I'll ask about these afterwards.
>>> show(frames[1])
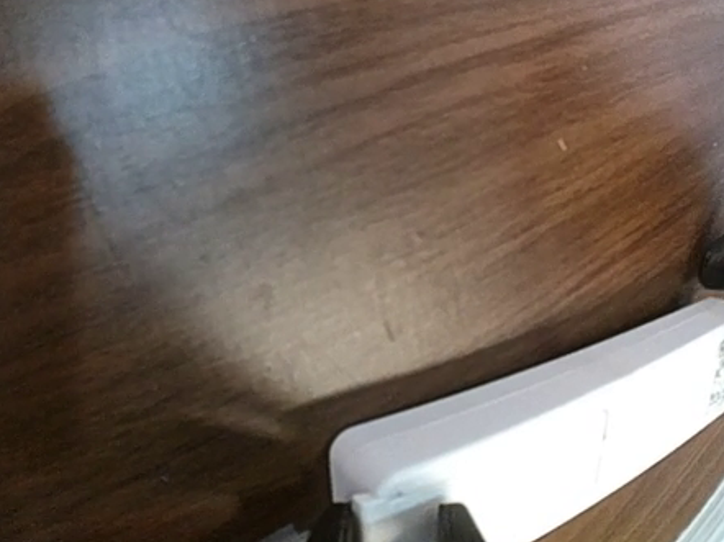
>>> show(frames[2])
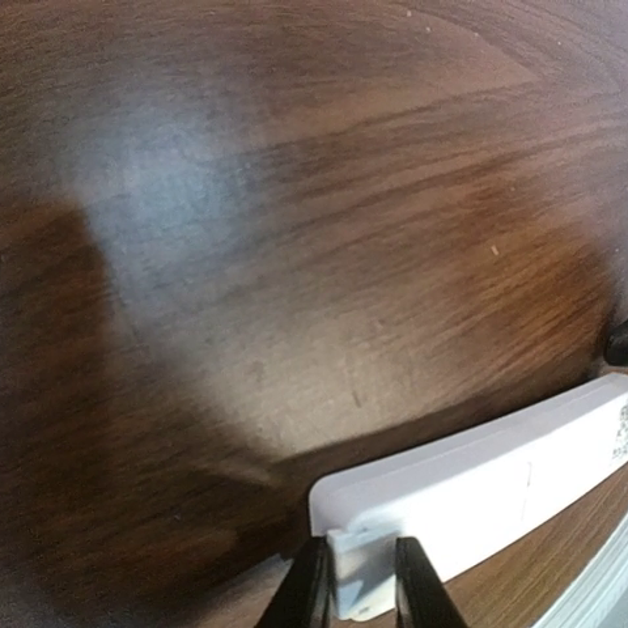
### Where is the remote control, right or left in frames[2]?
Right.

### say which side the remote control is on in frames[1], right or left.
Right.

